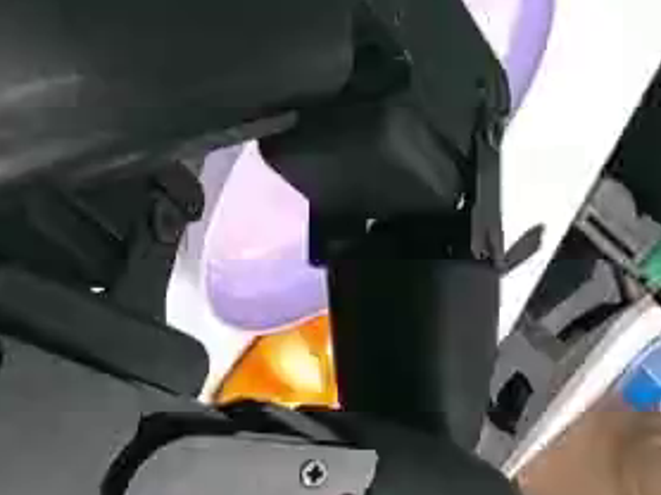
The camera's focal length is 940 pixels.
i need the depth for pixel x=296, y=293 44.5 cm.
How far off is pixel x=181, y=310 from whoever took this picture? 41.1 cm.
If I'm looking through this camera, how far away is pixel x=441, y=358? 12.4 cm.
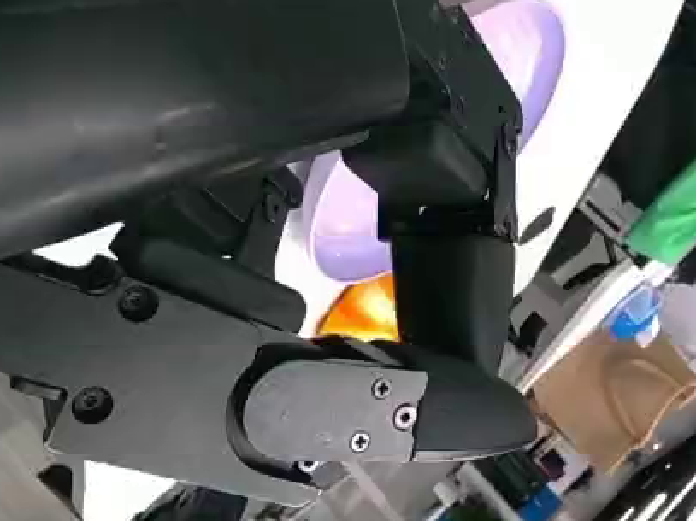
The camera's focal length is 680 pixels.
i need the depth for pixel x=575, y=130 58.0 cm.
How far off is the plate located at x=536, y=52 from whoever took this picture? 37.8 cm.
If I'm looking through this camera, how far away is pixel x=563, y=253? 204.3 cm.
